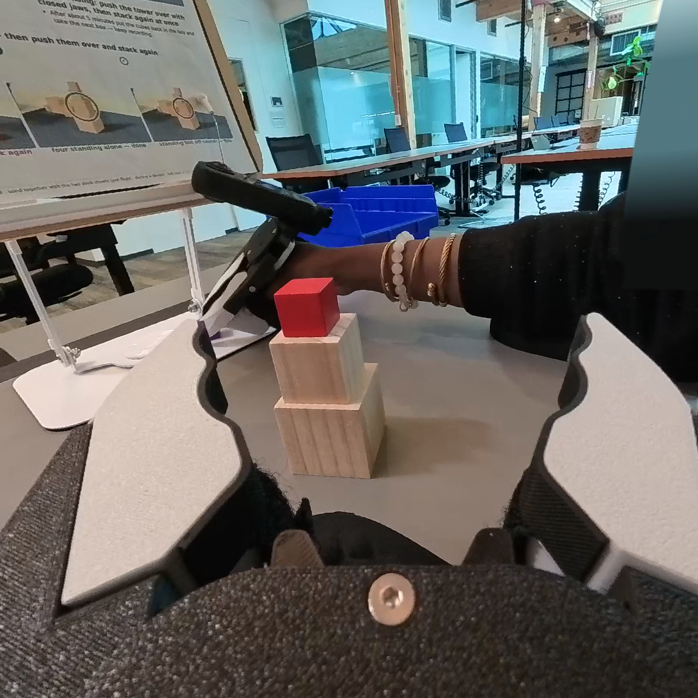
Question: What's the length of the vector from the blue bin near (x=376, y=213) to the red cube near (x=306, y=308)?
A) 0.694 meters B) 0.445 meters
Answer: A

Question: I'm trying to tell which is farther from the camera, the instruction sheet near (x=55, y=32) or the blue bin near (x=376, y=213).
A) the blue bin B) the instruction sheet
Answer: A

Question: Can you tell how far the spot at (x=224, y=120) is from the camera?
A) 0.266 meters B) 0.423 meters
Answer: B

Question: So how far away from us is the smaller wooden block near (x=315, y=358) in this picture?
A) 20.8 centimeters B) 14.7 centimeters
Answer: A

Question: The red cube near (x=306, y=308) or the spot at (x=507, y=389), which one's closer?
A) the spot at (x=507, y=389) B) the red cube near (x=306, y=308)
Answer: B

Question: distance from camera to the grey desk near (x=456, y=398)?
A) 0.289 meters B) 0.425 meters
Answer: A

